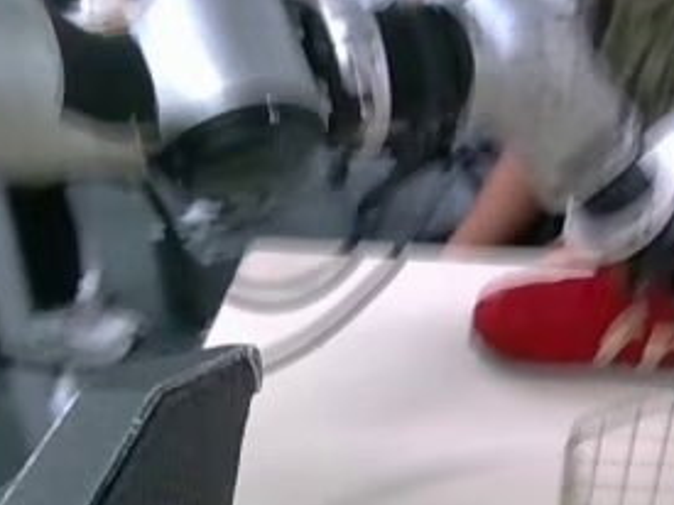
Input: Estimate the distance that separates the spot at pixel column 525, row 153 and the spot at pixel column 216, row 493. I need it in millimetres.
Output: 404 mm
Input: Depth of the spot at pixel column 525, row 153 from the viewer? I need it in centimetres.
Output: 47.2 cm
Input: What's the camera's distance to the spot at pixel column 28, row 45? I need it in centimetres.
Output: 35.1 cm
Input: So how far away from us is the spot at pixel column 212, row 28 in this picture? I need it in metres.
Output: 0.377 m
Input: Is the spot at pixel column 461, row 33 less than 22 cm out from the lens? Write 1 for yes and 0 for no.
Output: 0
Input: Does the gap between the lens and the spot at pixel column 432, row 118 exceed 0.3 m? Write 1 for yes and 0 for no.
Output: 1
